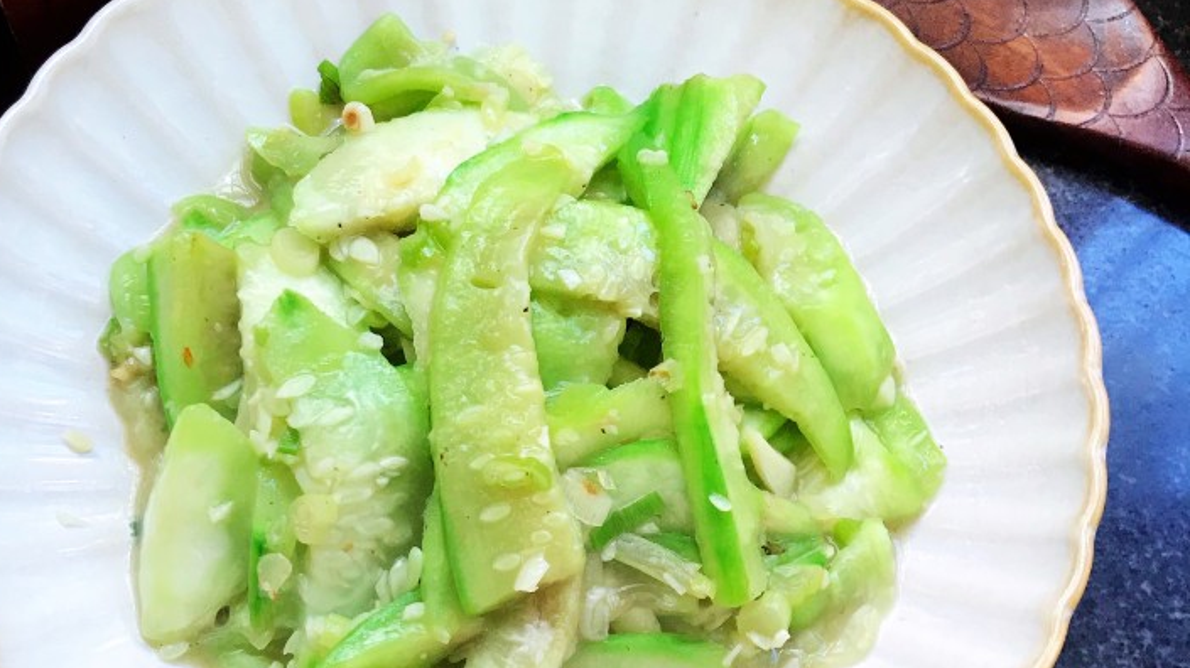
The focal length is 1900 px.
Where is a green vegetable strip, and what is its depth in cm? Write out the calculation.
Pixel: (697, 382)
Edge pixels: (640, 139), (741, 601)
Span in pixels = sqrt((741 - 640)^2 + (601 - 139)^2) = 473 px
True span ≈ 8.2 cm
Distance = focal length * true span / span in pixels = 1900 * 8.2 / 473 = 32.9 cm
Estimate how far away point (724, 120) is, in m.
0.361
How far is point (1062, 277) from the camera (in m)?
0.362
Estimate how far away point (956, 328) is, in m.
0.370
